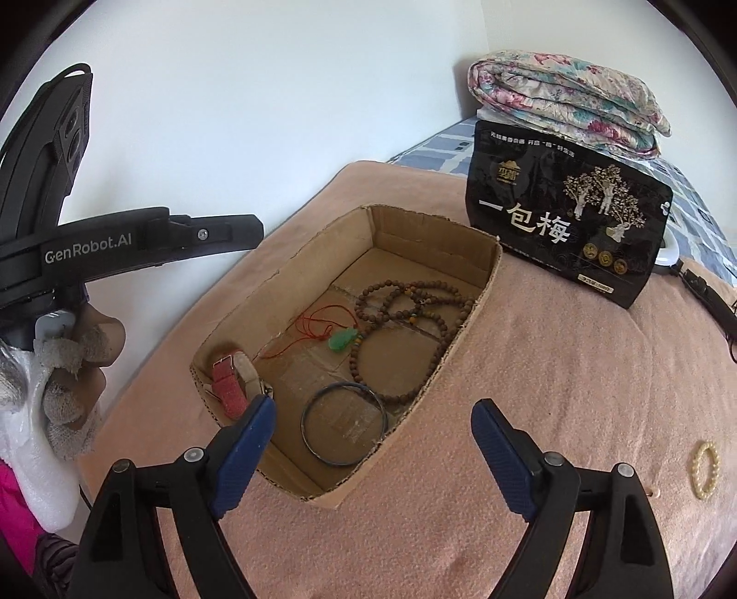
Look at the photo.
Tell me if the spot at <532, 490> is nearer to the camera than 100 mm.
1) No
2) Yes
2)
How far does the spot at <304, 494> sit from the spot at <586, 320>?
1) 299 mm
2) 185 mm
1)
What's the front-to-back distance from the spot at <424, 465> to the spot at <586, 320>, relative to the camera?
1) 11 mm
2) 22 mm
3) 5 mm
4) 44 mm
4)
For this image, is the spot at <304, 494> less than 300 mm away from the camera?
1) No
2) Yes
2)
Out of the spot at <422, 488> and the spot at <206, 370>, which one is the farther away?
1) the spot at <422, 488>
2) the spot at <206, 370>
2)
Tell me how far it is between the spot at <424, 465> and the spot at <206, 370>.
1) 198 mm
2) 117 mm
1)
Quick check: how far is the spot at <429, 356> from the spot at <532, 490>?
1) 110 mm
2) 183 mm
2)
